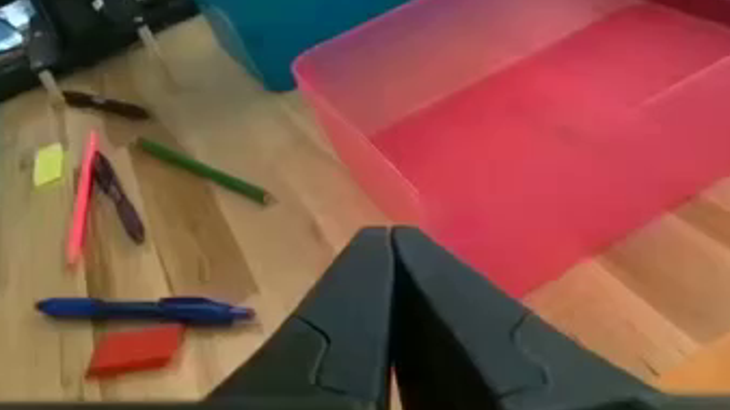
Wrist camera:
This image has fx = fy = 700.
To grab the green pencil at (158, 152), do I steer left or right?
=> left
The green pencil at (158, 152): still ahead of the fingertips after they advance 60 centimeters in the direction they face? True or false?
=> False
